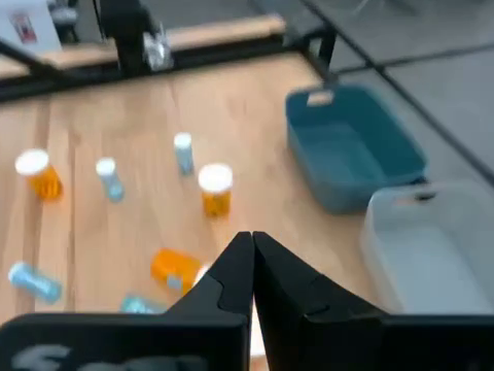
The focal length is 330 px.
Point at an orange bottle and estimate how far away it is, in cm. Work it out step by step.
Location: (176, 267)
Opposite edges: (167, 285), (181, 254)
Apparent span = sqrt((181 - 167)^2 + (285 - 254)^2) = 34 px
Physical span ≈ 3.8 cm
Depth = focal length * physical span / apparent span = 330 * 3.8 / 34 = 36.9 cm
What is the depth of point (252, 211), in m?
0.48
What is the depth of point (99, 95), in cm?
66.5
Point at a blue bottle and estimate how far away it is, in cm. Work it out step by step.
Location: (25, 277)
Opposite edges: (10, 269), (59, 295)
Apparent span = sqrt((59 - 10)^2 + (295 - 269)^2) = 55 px
Physical span ≈ 6.8 cm
Depth = focal length * physical span / apparent span = 330 * 6.8 / 55 = 40.8 cm
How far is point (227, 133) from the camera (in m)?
0.58
